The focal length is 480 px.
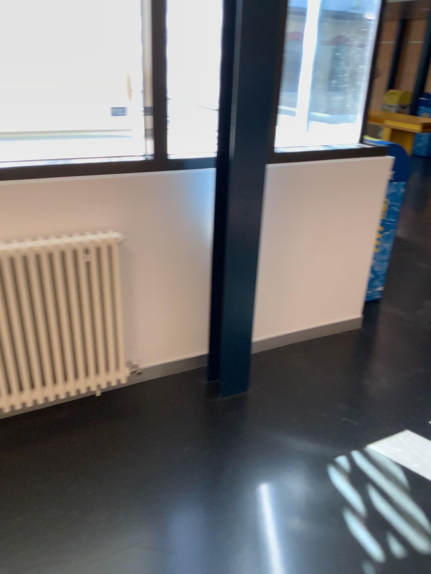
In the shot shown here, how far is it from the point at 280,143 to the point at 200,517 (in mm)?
1705

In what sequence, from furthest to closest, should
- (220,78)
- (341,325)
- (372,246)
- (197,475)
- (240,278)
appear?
(372,246) > (341,325) > (240,278) > (197,475) > (220,78)

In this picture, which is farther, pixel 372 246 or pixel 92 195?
pixel 372 246

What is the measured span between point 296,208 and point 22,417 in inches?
66.1

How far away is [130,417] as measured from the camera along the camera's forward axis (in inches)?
86.5

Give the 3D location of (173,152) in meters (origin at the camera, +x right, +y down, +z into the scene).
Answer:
(-0.18, -0.56, 2.07)

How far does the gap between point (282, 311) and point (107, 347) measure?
1.06 m

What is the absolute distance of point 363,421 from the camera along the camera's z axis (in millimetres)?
2219

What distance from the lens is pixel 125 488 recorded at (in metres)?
1.83

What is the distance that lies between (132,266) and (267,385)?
0.92 metres

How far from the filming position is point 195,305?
2.33 m

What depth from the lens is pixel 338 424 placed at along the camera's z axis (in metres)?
2.20

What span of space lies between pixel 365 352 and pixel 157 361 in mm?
1220

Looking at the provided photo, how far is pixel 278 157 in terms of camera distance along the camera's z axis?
2.33 meters

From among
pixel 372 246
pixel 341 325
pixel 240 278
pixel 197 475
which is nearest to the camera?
pixel 197 475

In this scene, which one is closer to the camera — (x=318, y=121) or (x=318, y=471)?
(x=318, y=471)

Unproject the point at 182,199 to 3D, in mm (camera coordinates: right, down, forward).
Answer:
(-148, -367, 2150)

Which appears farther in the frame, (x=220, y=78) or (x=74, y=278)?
(x=74, y=278)

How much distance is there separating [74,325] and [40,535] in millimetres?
812

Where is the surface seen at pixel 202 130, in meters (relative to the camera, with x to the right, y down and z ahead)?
(-0.05, -0.62, 1.96)

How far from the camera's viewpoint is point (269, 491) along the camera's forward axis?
72.3 inches

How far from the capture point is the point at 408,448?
2088 millimetres

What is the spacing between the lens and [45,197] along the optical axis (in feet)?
6.18
